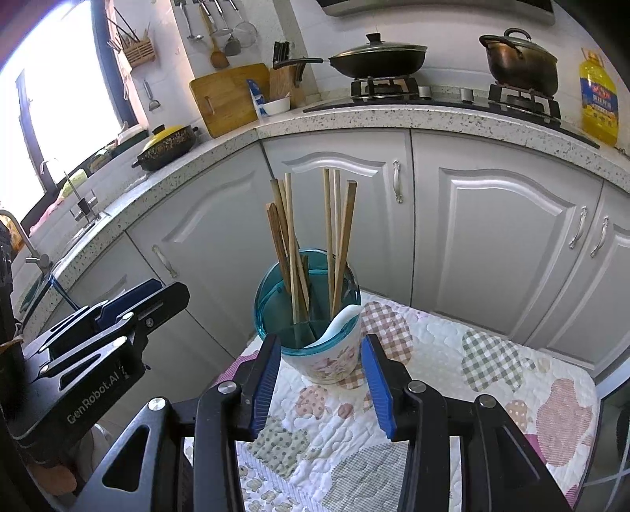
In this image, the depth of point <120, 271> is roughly 43.3 centimeters.
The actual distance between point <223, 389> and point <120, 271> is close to 56.0 centimeters.
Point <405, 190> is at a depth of 52.1 centimeters.
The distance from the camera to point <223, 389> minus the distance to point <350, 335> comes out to -16.4 centimeters.
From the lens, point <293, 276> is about 28.9 centimeters away.
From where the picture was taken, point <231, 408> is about 7.1 centimeters away.
